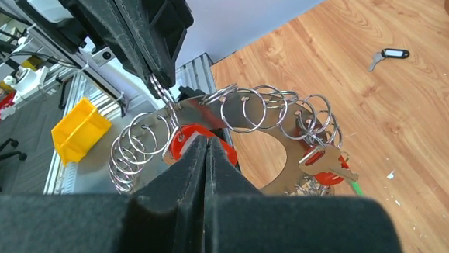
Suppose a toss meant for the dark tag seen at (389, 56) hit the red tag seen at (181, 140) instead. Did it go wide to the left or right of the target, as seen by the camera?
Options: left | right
left
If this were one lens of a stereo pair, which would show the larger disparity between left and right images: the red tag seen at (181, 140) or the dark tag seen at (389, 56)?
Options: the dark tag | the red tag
the red tag
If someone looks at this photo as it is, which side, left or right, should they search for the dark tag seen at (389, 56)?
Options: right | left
right
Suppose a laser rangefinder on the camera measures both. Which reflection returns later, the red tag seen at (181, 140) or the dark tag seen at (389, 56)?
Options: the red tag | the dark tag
the dark tag
